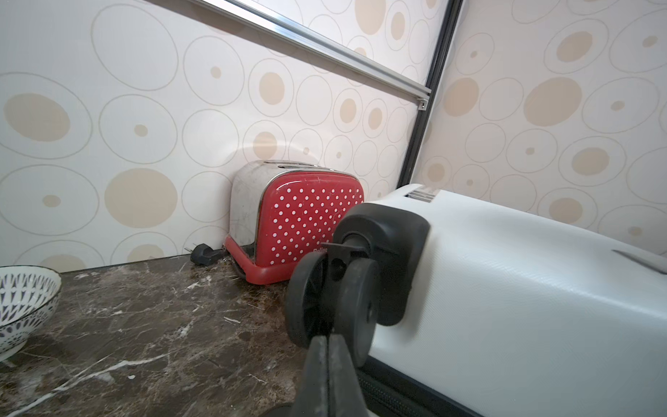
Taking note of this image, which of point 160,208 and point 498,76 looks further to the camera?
point 498,76

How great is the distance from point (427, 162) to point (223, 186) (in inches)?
26.07

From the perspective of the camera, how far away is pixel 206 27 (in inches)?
15.98

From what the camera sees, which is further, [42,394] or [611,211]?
[611,211]

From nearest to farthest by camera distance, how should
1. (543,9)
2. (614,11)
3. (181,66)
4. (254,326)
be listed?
(254,326) < (181,66) < (614,11) < (543,9)

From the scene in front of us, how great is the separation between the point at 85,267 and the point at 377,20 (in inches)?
30.68

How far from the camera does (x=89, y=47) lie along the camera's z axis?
0.331 m

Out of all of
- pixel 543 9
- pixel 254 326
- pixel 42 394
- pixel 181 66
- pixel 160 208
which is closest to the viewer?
pixel 42 394

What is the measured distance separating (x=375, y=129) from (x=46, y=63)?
2.188ft

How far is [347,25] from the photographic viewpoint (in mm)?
564

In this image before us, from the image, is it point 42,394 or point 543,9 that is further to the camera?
point 543,9

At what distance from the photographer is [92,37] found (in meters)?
0.330

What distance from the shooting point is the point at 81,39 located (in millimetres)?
324

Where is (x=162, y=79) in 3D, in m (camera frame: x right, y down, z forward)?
(-0.281, -0.199, 0.394)

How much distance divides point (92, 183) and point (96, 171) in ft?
0.061

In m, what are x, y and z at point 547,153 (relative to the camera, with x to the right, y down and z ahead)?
(0.534, -0.129, 0.622)

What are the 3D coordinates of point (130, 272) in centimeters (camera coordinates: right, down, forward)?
(-33.3, 9.9, 38.8)

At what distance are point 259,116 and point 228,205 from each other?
0.195 meters

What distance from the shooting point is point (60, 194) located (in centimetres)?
35.8

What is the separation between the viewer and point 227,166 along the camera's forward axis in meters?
0.506

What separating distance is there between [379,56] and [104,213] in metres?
0.685

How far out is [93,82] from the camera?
345mm

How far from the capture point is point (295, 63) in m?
0.522
